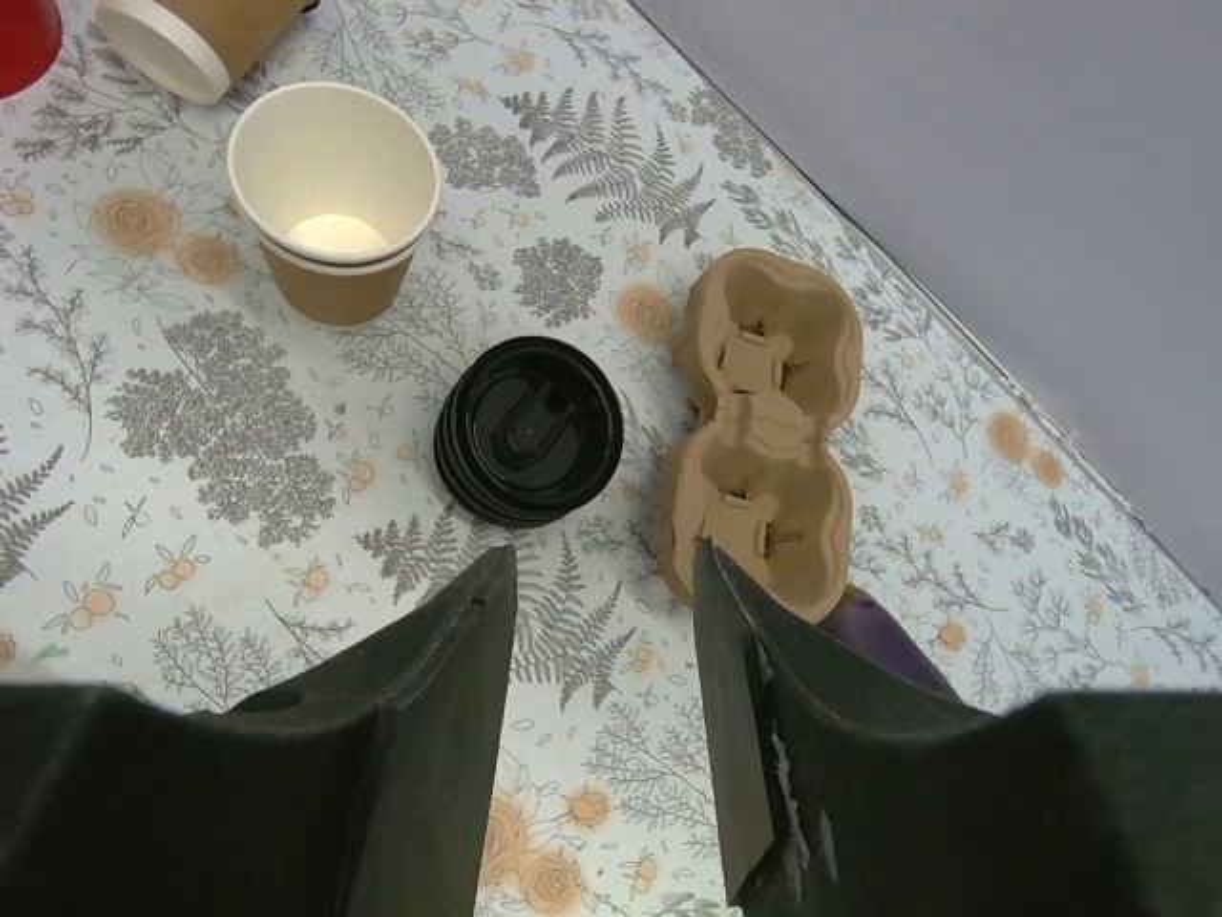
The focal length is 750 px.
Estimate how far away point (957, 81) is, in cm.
46.5
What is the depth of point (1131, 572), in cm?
55.7
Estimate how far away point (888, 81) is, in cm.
49.2
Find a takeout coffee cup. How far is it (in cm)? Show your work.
Pixel: (333, 170)
Opposite edges: (258, 236), (433, 151)
Size in the image = √((433 − 258)² + (236 − 151)²) = 195 px
Actual size ≈ 8.8 cm
Distance = focal length × actual size ÷ size in the image = 750 × 8.8 ÷ 195 = 33.8 cm
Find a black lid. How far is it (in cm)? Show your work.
Pixel: (527, 440)
Opposite edges: (441, 475), (612, 390)
Size in the image = √((612 − 441)² + (475 − 390)²) = 191 px
Actual size ≈ 9.7 cm
Distance = focal length × actual size ÷ size in the image = 750 × 9.7 ÷ 191 = 38.1 cm
